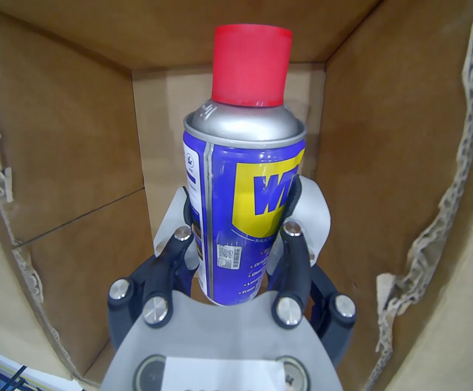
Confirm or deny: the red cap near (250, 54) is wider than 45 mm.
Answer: No
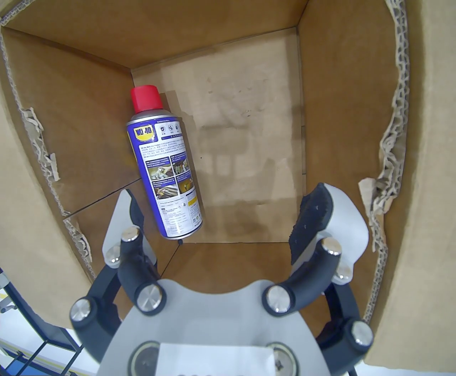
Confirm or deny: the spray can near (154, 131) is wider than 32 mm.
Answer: Yes
